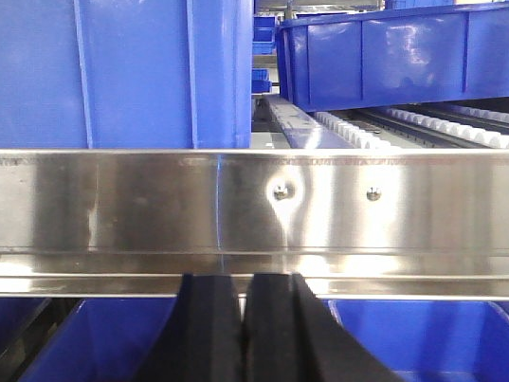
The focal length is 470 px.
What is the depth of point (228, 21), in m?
0.28
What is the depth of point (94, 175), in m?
0.28
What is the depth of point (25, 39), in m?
0.28
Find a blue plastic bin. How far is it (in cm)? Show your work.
Position in the image: (452, 51)
Opposite edges: (404, 10), (411, 101)
Apparent span = sqrt((411 - 404)**2 + (101 - 10)**2) = 91 px
Physical span ~ 16.5 cm
Distance = focal length * physical span / apparent span = 470 * 16.5 / 91 = 85.2 cm
